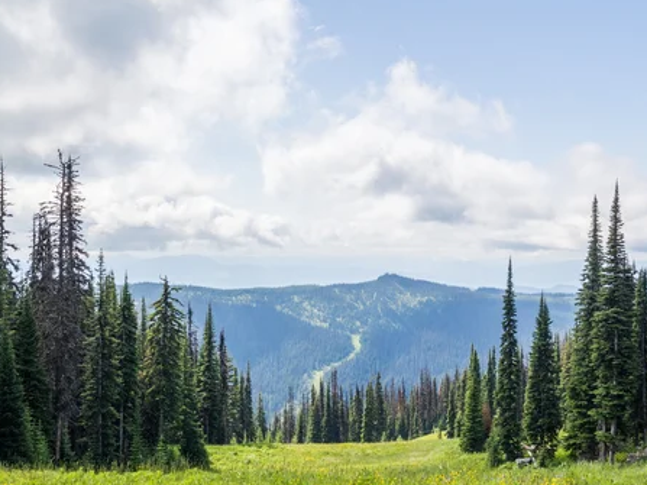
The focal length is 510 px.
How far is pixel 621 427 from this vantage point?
3765 centimetres

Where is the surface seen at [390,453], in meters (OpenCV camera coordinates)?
(8.87, 27.98, 66.43)

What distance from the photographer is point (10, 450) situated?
29661 mm

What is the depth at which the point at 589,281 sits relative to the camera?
41973 mm

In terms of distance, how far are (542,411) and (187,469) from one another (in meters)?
45.2

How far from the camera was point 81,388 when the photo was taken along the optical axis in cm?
3988

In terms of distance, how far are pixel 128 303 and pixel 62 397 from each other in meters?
9.76

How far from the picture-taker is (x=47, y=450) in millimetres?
31679

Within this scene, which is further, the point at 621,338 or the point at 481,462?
the point at 481,462

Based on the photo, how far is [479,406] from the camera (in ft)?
199

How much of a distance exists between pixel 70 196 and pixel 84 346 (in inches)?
455

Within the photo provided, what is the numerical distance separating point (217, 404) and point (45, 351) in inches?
1550

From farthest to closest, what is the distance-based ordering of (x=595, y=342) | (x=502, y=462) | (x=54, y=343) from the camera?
(x=502, y=462) > (x=595, y=342) > (x=54, y=343)

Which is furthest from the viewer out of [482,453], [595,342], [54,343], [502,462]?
[482,453]

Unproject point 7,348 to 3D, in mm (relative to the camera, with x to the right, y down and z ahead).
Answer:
(-18812, 6337, 31307)

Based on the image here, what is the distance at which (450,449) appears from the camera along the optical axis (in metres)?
64.1

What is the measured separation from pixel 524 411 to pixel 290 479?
46305 mm

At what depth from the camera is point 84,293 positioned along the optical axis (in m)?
36.3

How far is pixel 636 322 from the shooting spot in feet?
148

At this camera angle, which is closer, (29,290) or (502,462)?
(29,290)

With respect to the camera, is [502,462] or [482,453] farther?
[482,453]

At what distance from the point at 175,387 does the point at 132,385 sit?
185 inches

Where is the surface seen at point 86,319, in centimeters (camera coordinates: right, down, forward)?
(-1874, 610, 4121)
